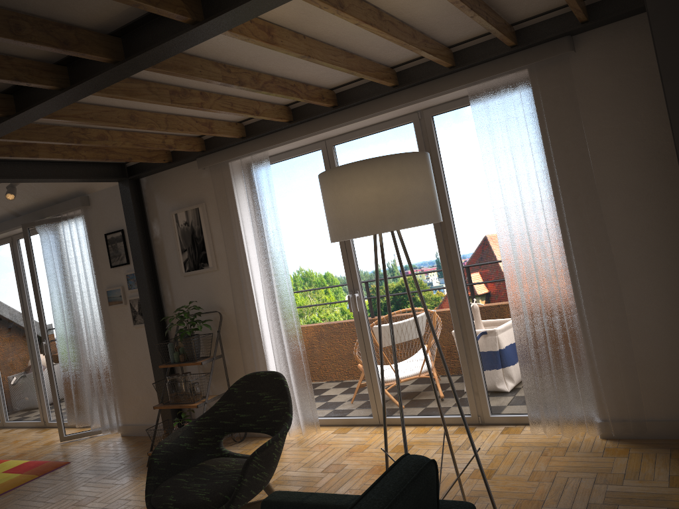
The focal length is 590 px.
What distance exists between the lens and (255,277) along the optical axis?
184 inches

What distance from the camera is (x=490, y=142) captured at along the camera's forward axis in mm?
3690

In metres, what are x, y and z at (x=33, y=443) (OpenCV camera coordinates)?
(-3.20, 2.23, 6.14)

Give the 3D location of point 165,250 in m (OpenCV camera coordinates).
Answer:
(-1.55, 0.18, 5.24)

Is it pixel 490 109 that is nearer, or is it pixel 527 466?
pixel 527 466

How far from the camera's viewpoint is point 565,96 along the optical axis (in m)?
3.42

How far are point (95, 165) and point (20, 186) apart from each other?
1.40 m

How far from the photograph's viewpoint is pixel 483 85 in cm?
365

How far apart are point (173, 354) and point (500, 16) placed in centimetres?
354

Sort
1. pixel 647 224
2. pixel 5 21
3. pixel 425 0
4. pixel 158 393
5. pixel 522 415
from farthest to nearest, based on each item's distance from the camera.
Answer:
pixel 158 393 > pixel 522 415 > pixel 647 224 > pixel 425 0 > pixel 5 21

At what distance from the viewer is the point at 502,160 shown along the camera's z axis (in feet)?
11.9

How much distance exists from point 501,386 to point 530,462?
2.38ft

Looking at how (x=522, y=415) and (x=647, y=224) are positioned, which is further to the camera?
(x=522, y=415)

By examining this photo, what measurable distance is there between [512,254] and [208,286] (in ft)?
8.53

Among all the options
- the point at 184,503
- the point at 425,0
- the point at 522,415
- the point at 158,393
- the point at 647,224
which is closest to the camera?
the point at 184,503

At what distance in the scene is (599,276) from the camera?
341 centimetres

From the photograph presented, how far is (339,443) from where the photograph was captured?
4.30 meters

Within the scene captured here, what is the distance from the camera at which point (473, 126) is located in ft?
13.1

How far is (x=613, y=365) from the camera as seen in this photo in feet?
11.2

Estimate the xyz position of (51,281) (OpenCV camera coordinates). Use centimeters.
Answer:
(-289, 52, 590)

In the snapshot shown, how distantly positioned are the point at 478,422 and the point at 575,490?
1.20 meters

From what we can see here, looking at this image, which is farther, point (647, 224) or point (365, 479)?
point (365, 479)

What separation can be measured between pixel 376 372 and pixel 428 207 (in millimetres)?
2566
